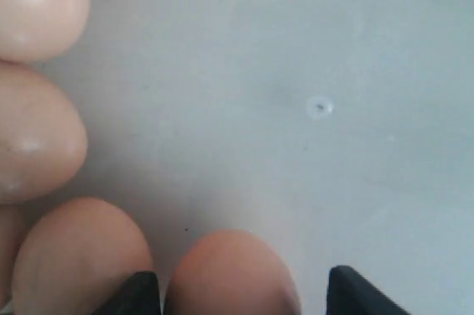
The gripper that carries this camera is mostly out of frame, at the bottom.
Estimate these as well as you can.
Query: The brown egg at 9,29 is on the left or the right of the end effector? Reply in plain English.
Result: To center on the brown egg at 9,29, the arm must translate left.
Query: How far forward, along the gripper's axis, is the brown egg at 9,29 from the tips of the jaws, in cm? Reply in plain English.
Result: The gripper's remaining advance to be level with the brown egg at 9,29 is 0.8 cm.
